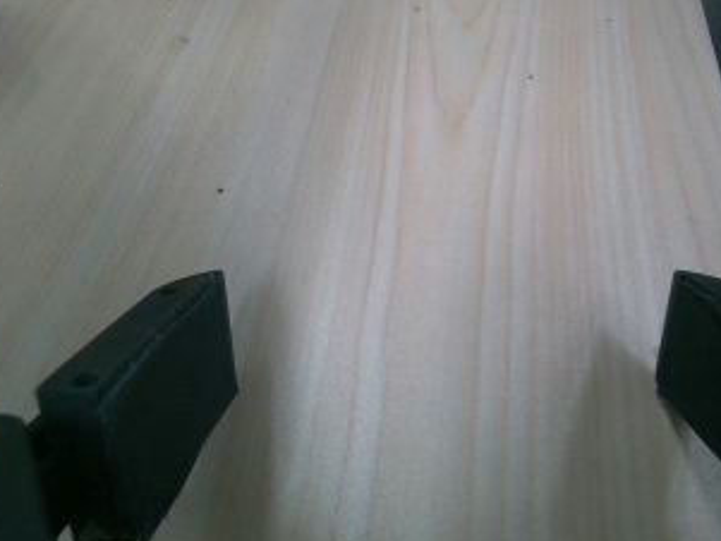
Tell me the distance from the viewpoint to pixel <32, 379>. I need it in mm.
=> It's about 105 millimeters away.
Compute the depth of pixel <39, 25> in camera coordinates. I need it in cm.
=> I'd say 15.5 centimeters.
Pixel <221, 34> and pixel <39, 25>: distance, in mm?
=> ~53 millimeters
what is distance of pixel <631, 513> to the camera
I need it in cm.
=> 8.8 centimeters.
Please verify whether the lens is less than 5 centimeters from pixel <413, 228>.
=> no
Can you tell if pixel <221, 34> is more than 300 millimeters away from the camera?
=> no
